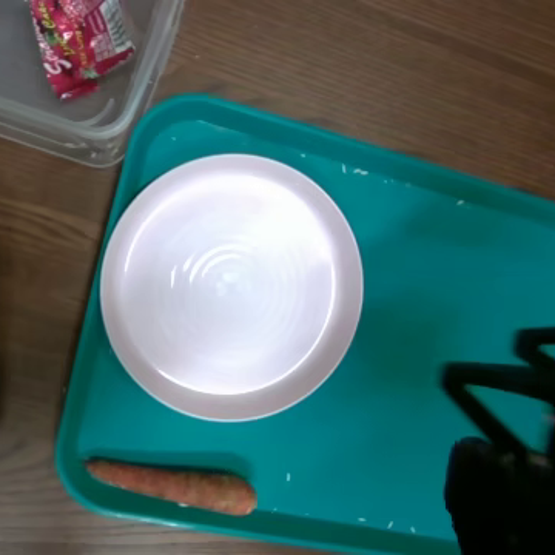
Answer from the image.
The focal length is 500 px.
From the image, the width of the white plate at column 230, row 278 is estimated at 185 millimetres.
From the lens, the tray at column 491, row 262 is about 406 millimetres away.
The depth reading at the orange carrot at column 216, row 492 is 356 millimetres.
